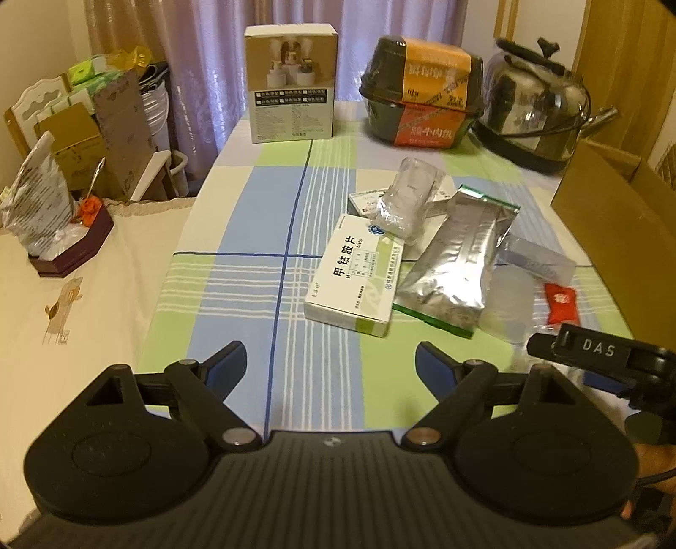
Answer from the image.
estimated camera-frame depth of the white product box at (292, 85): 398 mm
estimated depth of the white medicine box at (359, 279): 270 mm
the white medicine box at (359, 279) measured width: 70 mm
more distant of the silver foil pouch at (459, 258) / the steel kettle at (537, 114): the steel kettle
